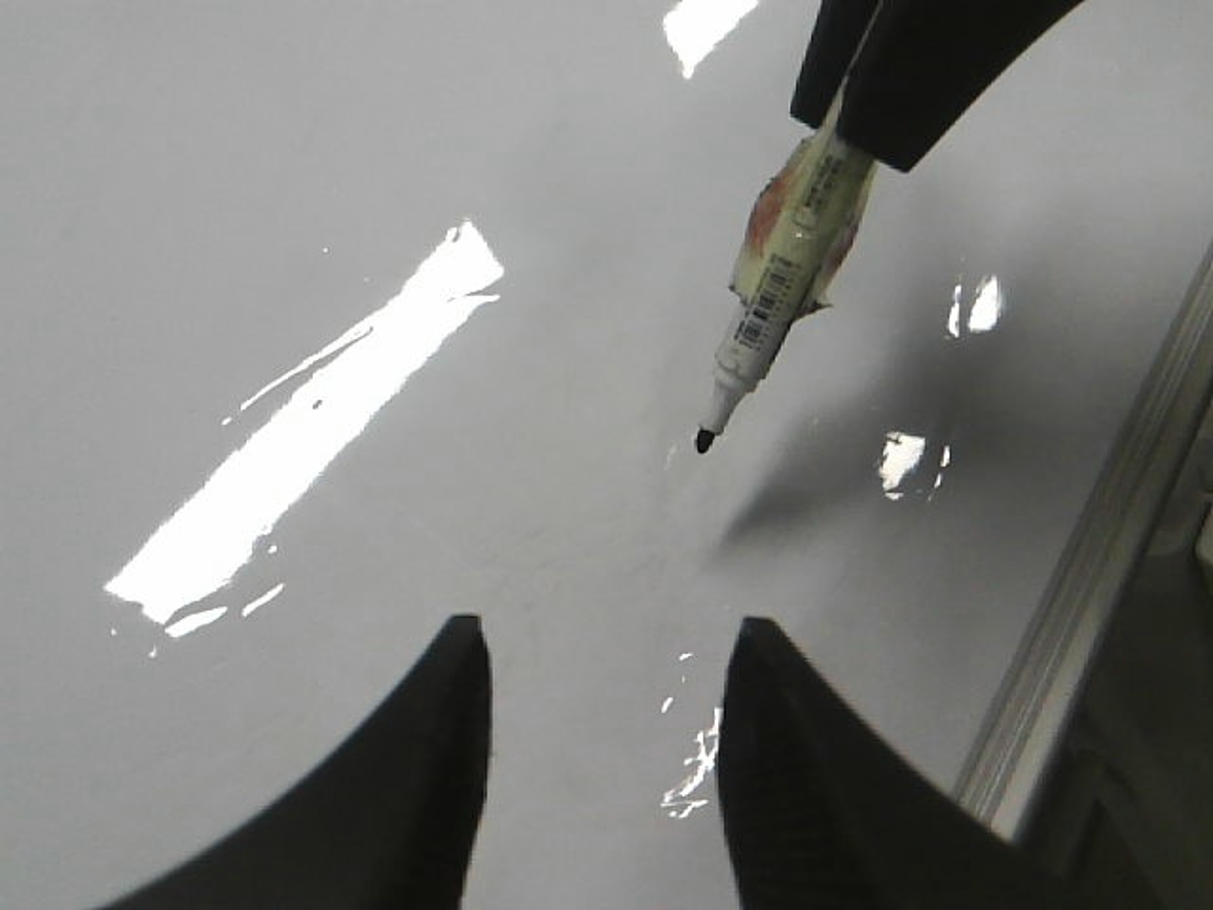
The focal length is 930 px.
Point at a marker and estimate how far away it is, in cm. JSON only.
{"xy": [806, 213], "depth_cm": 21.9}
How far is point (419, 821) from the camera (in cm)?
7.4
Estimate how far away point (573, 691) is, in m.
0.253
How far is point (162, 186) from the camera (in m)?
0.312
